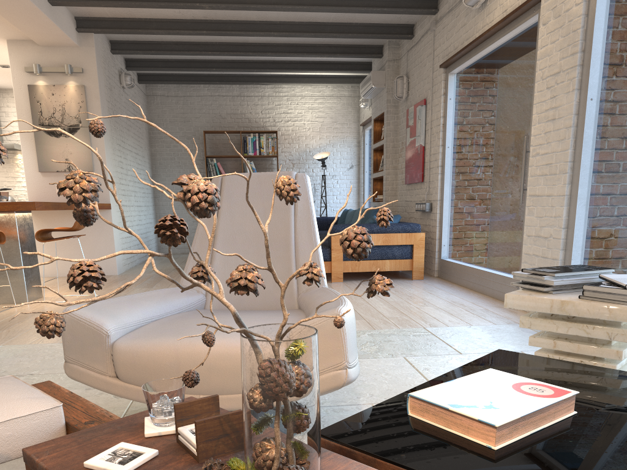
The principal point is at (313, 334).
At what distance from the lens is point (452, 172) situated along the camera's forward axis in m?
5.91

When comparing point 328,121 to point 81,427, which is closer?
point 81,427

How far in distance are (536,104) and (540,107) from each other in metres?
0.07

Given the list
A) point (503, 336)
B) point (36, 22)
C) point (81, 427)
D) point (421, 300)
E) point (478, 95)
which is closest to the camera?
point (81, 427)

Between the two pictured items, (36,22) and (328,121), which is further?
(328,121)

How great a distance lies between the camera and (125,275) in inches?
274

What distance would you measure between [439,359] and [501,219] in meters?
2.37

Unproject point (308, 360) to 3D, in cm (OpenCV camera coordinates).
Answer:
(-1, 4, 77)

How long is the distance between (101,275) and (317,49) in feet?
26.0

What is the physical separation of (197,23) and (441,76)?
301cm

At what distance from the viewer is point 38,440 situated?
1226 mm

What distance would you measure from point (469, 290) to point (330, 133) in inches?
237

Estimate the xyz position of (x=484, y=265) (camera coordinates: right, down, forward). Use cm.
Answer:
(166, -67, 519)

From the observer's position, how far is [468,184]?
548cm

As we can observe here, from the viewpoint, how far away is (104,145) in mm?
6673

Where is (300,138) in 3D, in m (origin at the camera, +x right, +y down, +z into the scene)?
(-0.24, -3.71, 10.09)

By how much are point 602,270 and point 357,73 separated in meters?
7.49

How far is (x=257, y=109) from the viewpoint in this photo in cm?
988

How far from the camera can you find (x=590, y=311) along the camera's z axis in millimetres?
1885

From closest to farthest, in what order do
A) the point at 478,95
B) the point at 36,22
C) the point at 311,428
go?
the point at 311,428 < the point at 478,95 < the point at 36,22

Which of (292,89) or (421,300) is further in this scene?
(292,89)

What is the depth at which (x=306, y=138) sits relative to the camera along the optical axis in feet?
33.1

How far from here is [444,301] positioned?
15.6 feet
